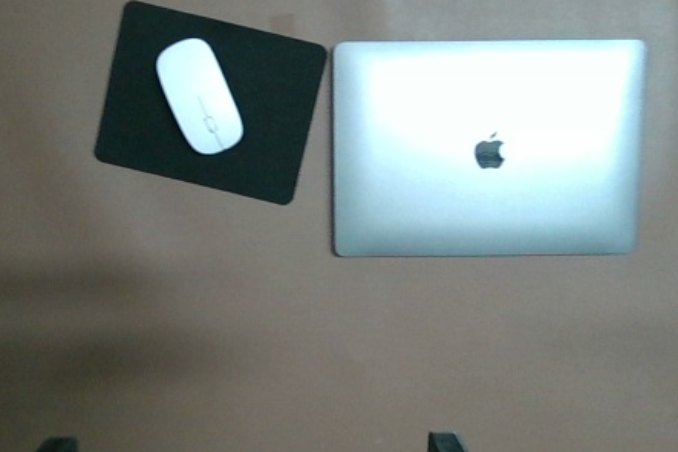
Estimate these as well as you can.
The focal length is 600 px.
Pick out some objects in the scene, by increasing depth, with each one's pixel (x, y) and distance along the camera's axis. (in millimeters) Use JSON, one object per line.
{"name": "white computer mouse", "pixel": [198, 94], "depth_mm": 574}
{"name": "silver laptop", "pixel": [528, 146], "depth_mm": 585}
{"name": "black mouse pad", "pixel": [274, 80], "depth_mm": 590}

